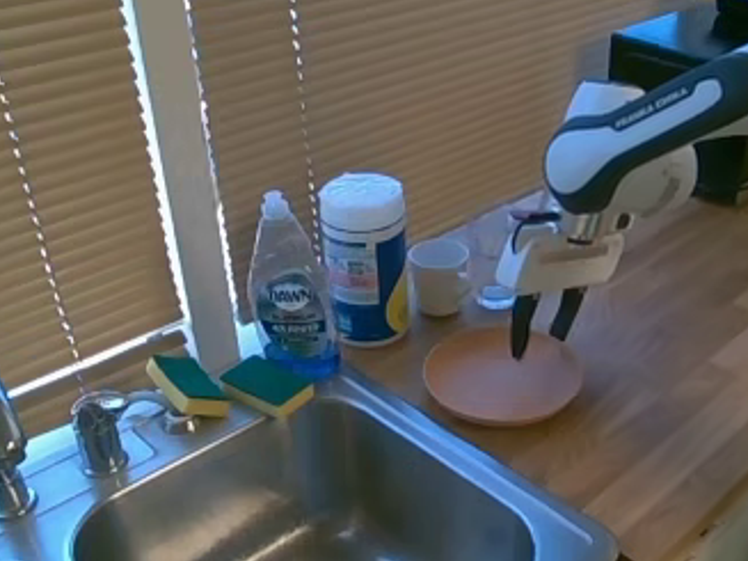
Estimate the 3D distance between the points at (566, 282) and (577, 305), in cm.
6.4
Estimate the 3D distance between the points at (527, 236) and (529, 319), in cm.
11.8
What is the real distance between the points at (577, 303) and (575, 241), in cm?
11.6
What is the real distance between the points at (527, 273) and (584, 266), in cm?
11.0
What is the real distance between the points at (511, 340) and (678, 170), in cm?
29.9
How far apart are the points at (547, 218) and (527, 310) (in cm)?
11.5
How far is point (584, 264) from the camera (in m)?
1.132
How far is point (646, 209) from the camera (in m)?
0.985
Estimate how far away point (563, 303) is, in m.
1.176
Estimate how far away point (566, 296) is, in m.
1.173
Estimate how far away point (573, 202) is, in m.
0.938
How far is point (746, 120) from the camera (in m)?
0.822
